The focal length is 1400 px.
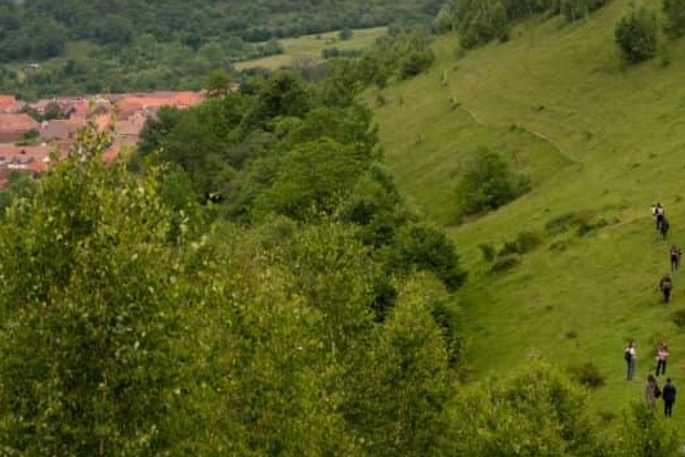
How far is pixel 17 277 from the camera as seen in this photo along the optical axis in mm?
18885

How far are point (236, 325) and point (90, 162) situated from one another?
6.43m

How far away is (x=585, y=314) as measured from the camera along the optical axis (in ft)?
173

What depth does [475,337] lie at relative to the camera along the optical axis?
55.4 meters

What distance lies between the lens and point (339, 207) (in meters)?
66.7

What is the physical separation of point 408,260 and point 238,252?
23.6m

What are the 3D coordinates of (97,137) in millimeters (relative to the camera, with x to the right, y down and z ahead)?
(-3485, -1296, 19822)

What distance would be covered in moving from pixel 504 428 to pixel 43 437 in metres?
6.35

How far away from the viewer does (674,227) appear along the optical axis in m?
57.9

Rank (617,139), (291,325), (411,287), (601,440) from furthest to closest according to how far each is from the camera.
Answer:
(617,139)
(411,287)
(601,440)
(291,325)

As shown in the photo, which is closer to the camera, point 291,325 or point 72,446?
point 72,446

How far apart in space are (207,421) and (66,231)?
3.36 metres

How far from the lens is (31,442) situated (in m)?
17.9

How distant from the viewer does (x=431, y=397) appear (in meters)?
30.3

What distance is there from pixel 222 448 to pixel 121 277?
113 inches

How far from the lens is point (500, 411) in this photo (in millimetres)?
23697

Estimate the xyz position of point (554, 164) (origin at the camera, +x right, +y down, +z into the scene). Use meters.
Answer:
(11.77, -3.56, 78.33)

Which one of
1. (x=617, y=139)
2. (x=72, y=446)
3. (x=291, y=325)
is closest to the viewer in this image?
(x=72, y=446)

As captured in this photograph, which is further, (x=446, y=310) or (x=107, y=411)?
(x=446, y=310)

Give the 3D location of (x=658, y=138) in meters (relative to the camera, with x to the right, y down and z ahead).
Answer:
(16.68, -4.74, 74.58)

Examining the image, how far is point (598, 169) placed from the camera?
240 feet

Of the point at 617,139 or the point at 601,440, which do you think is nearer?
the point at 601,440

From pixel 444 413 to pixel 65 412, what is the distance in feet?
45.2
